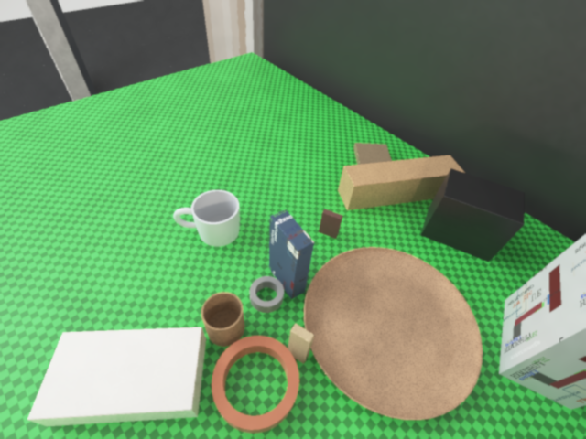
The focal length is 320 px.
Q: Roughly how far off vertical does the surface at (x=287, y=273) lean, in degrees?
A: 0
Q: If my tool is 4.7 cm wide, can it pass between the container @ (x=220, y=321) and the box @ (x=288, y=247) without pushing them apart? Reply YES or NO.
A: YES
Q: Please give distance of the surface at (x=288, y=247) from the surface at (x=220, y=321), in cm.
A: 14.5
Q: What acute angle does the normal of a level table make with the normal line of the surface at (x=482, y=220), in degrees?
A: 90
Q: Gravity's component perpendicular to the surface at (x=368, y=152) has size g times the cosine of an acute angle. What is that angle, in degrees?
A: 0
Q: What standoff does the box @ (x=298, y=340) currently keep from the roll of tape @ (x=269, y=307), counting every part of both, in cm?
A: 5.4
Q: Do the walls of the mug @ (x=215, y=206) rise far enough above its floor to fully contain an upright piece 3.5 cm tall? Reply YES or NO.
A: YES
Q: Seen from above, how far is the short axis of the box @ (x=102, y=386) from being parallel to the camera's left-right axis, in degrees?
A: 82
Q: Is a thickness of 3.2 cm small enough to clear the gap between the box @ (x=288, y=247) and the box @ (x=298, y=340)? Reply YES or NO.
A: YES
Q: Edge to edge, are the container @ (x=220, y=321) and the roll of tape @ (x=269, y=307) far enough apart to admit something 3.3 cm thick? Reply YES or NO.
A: NO
